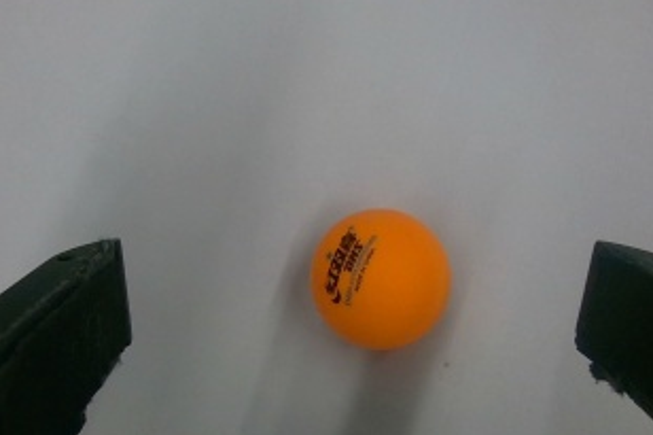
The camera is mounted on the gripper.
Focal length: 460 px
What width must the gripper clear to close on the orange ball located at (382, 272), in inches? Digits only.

1.6

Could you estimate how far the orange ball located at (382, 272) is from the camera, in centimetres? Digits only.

12.2

